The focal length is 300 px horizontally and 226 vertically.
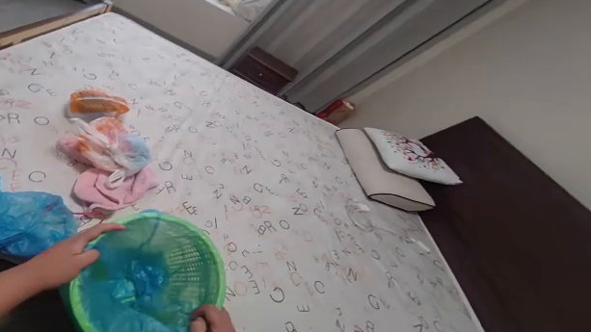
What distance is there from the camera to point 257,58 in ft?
7.13

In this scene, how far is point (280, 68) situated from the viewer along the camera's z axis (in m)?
2.39

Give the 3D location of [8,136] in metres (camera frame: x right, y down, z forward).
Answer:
(-0.701, -0.084, 0.557)

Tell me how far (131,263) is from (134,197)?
21.2cm

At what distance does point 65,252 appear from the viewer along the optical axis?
0.37 m

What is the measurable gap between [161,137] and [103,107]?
26.6 centimetres

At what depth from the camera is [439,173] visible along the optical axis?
1.94 metres

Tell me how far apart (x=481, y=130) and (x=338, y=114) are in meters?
1.06

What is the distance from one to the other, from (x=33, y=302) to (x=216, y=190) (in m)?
0.64

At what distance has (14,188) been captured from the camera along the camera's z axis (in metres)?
0.52

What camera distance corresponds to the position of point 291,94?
277.2cm

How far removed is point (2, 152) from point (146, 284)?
529mm

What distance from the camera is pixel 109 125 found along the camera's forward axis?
65.5cm

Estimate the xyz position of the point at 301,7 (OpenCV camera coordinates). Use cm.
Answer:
(5.9, -142.0, 203.2)

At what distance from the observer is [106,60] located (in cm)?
98.2

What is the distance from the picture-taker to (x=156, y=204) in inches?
30.25

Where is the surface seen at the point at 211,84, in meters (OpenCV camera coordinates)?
(-0.392, -0.537, 1.425)

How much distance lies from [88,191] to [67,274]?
1.061 ft
